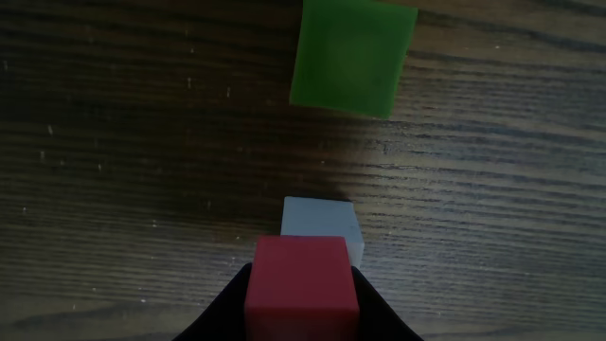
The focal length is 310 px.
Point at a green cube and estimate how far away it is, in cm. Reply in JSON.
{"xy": [352, 55], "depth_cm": 7.0}
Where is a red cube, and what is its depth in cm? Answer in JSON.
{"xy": [301, 284], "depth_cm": 7.7}
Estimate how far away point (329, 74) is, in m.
0.07
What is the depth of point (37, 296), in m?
0.14
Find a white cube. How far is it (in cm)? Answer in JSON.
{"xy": [322, 223], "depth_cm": 10.3}
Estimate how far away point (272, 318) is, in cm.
7.2
